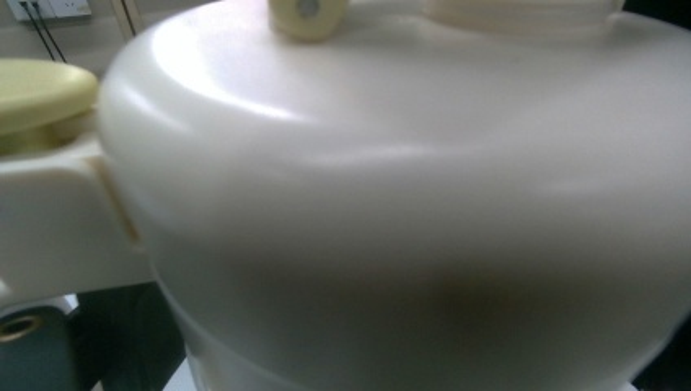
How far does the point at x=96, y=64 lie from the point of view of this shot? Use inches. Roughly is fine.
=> It's roughly 42 in from the lens.
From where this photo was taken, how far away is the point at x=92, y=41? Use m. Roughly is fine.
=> Its depth is about 1.04 m.
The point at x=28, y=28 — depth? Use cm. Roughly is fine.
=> Somewhere near 94 cm.
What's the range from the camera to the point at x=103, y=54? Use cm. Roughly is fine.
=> 107 cm.
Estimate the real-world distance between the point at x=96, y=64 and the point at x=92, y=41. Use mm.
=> Around 64 mm, point to point.
